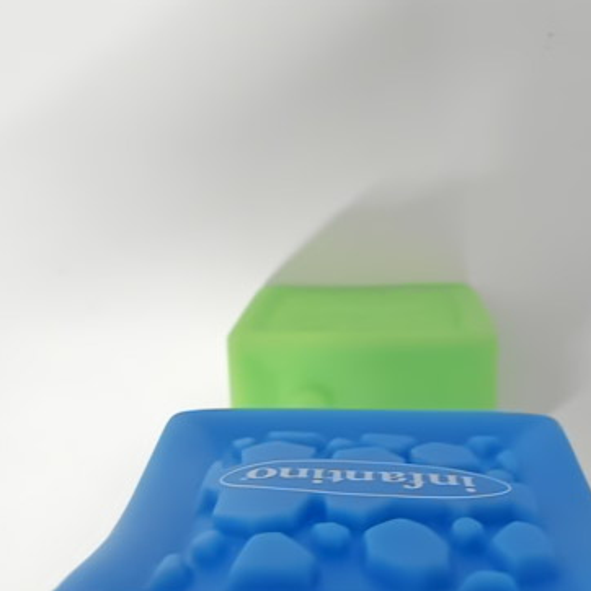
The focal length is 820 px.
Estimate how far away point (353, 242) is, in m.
0.21
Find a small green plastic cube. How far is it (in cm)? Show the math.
Pixel: (412, 345)
Edges: (229, 346), (497, 346)
Apparent size = 497 − 229 = 268 px
Real size ≈ 5.5 cm
Distance from the camera = focal length × real size / apparent size = 820 × 5.5 / 268 = 16.8 cm
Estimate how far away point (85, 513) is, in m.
0.23
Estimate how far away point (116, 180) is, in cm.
20.7
